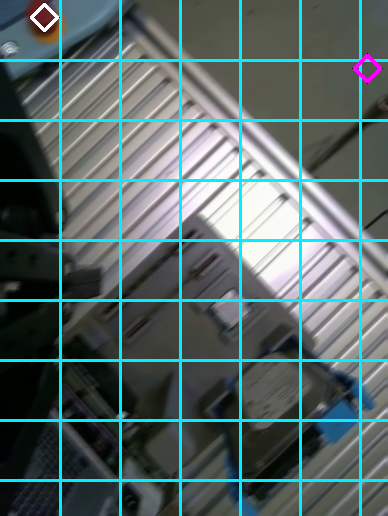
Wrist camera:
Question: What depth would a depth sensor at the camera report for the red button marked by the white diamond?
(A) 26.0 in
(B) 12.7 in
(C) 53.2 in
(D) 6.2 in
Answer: B

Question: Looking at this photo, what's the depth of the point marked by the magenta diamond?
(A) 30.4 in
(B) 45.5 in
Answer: B

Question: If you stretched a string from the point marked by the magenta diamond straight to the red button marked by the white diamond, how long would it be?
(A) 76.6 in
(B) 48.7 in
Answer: B

